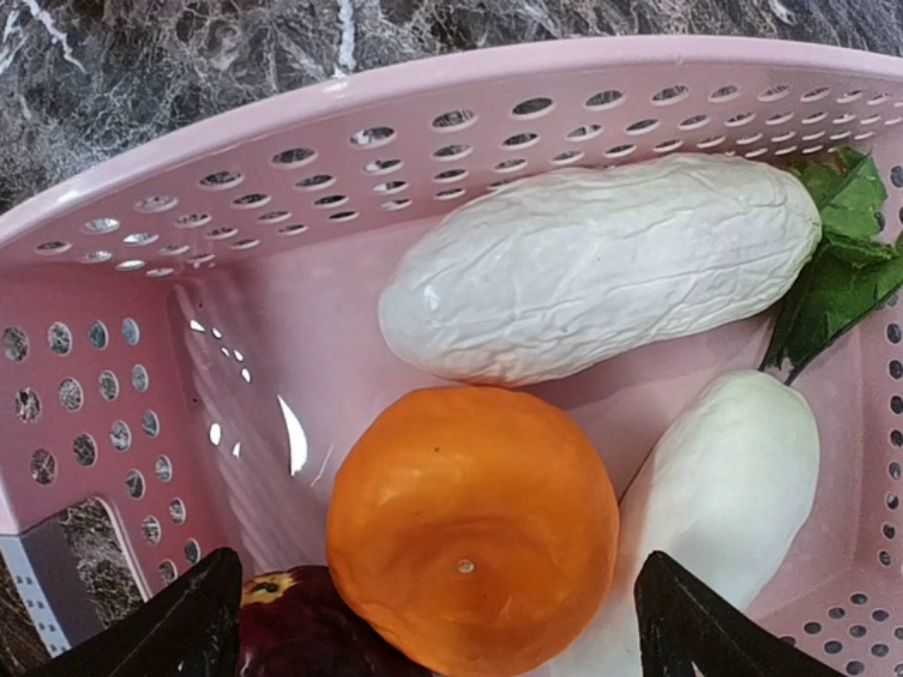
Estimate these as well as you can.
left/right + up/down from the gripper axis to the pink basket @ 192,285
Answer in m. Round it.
0.08 m to the left and 0.04 m up.
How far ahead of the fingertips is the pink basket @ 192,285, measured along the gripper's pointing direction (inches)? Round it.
3 in.
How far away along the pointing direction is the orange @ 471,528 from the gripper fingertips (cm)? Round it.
1 cm.
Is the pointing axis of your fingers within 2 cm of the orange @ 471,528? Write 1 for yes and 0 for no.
1
